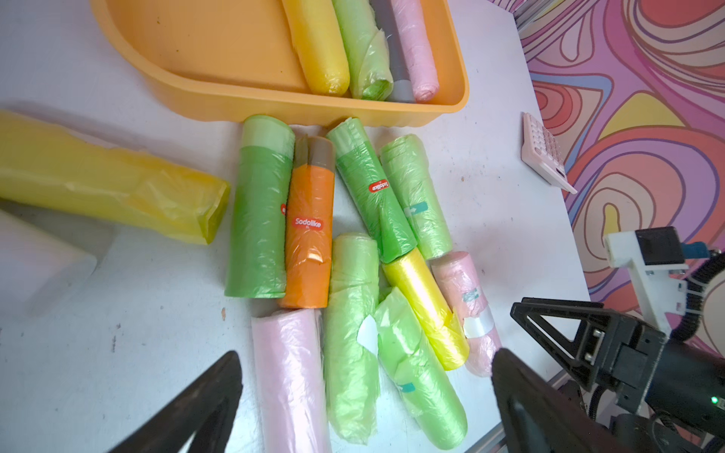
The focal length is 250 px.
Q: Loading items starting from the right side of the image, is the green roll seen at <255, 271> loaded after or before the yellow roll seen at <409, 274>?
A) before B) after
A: B
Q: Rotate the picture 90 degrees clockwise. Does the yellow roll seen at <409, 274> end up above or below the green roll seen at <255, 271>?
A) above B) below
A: B
